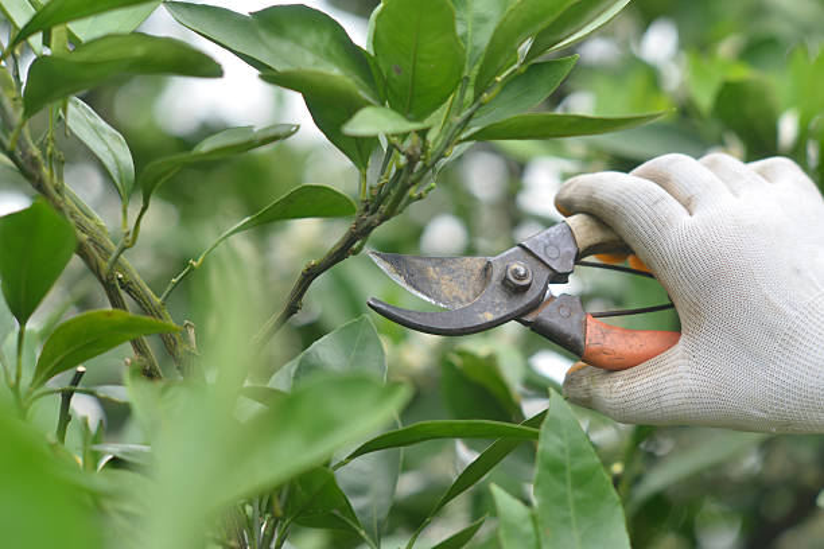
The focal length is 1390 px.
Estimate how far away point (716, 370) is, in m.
0.64
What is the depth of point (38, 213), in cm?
50.8
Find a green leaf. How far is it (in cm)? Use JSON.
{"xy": [368, 468], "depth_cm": 64.7}
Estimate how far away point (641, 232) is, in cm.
65.9
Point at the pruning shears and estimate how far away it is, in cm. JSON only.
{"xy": [521, 295], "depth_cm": 63.6}
